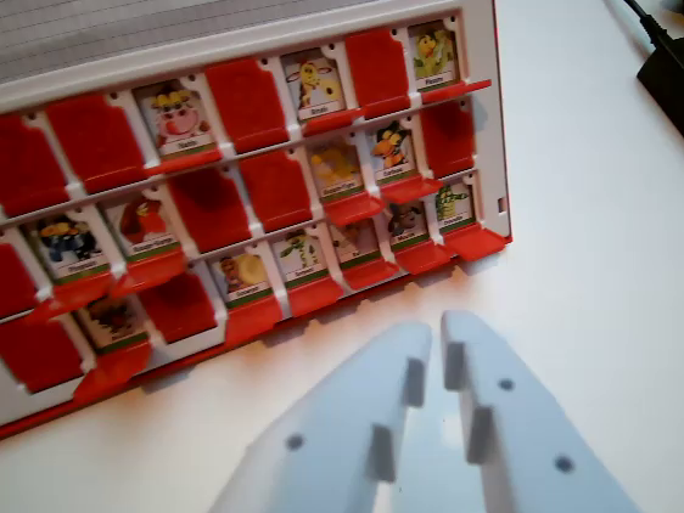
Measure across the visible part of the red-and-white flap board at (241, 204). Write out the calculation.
Real size ≈ 12.7 cm
Opposite edges: (186, 42), (281, 322)
Size in the image = √((281 − 186)² + (322 − 42)²) = 296 px
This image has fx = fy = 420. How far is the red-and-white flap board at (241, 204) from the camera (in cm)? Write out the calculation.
Depth = focal length × real size ÷ size in the image = 420 × 12.7 ÷ 296 = 18.0 cm
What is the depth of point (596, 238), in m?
0.278
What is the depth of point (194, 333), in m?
0.215
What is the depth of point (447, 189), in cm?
24.4
